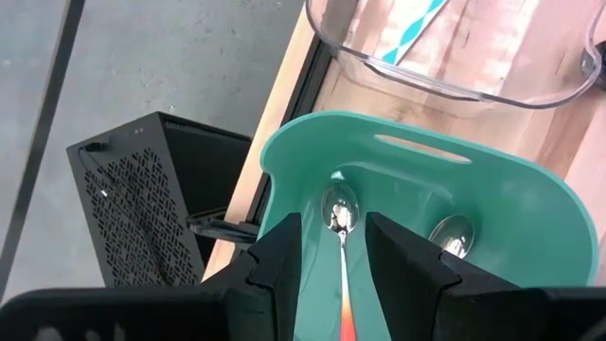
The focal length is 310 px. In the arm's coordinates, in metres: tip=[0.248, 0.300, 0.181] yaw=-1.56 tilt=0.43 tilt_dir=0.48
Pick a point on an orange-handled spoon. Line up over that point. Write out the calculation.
Orange-handled spoon: at (341, 223)
Going straight down, the gripper lands at: (357, 201)
Offset right in the image ≈ -0.014 m
Offset up in the image ≈ -0.019 m
Image right, in the arm's axes = (cos(yaw), sin(yaw)) = (cos(-1.56), sin(-1.56)) = (0.011, -1.000)
Image up, in the arm's axes = (-sin(yaw), cos(yaw)) = (1.000, 0.011)
Move = offset right * image right + offset up * image up = -0.014 * (0.011, -1.000) + (-0.019) * (1.000, 0.011) = (-0.019, 0.014) m
New position = tip + move = (0.248, 0.300) + (-0.019, 0.014) = (0.229, 0.314) m
Distance to move = sqrt((-0.019)^2 + 0.014^2) = 0.024 m
Lined up before the move (within 0.02 m)? 0.024 >= 0.02, so no
